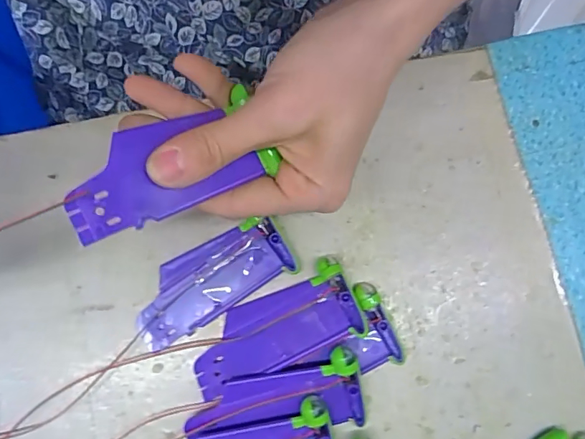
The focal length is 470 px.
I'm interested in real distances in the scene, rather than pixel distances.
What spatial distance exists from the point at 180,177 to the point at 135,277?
3.53 inches

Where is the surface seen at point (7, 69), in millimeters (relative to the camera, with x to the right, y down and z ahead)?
(-239, -126, 391)

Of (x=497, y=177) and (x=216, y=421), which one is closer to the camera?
(x=216, y=421)

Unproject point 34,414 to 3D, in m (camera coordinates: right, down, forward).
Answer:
(-0.130, 0.098, 0.234)

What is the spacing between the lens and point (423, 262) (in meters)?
0.252

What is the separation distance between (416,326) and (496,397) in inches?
2.10

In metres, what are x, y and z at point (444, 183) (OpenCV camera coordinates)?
(0.084, -0.020, 0.257)

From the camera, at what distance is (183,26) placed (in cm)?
34.9

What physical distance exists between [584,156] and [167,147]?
222 millimetres

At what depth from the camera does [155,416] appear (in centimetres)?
24.0

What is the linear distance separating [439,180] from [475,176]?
20mm

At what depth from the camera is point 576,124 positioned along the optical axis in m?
0.258

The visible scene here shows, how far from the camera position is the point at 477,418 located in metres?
0.239

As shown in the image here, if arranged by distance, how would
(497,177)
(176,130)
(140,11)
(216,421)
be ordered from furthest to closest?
1. (140,11)
2. (497,177)
3. (216,421)
4. (176,130)

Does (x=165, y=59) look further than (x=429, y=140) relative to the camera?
Yes

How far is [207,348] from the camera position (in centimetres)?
24.7

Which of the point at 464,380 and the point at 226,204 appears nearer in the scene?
the point at 226,204

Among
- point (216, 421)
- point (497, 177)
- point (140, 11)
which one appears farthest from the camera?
point (140, 11)

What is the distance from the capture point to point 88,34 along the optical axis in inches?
14.38

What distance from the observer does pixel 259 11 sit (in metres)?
0.319

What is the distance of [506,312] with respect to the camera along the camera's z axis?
247 millimetres

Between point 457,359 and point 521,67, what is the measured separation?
0.166 meters

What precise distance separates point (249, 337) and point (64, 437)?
108mm
